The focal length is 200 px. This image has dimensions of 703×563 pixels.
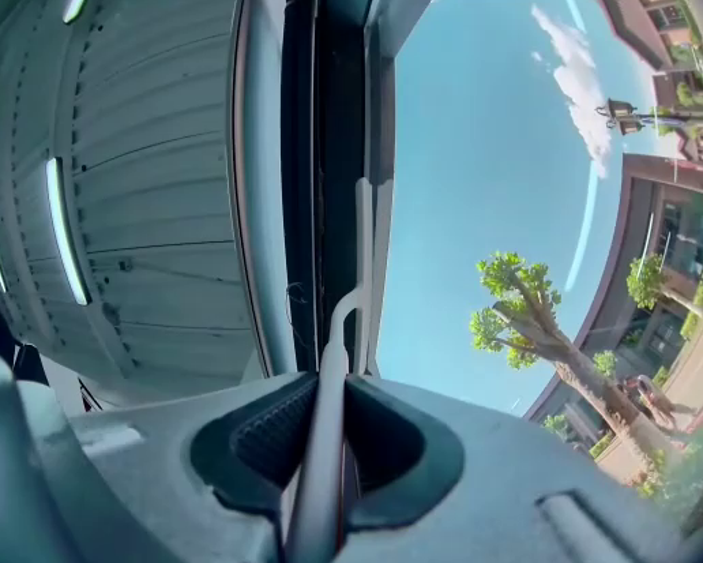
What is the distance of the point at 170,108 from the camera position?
771 mm

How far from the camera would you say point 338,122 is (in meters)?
0.188

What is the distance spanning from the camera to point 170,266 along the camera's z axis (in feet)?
3.875

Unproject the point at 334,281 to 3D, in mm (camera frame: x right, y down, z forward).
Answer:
(-21, 0, 256)

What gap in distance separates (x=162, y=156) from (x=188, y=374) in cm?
191.3

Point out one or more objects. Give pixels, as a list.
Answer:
- squeegee [337,329]

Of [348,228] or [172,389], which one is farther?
[172,389]

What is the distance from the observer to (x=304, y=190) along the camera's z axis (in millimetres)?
203

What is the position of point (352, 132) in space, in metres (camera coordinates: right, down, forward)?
(0.003, -0.163, 0.197)

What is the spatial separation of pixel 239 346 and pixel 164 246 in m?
0.968

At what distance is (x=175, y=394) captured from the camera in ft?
5.603

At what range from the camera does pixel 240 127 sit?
6.32 inches

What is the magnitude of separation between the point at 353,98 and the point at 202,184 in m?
1.302

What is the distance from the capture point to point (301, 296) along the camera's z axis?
10.00 inches

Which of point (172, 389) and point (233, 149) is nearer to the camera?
point (233, 149)

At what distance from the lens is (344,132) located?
19.4 centimetres

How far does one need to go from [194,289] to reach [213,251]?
1.192ft

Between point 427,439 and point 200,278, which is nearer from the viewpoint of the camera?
point 427,439
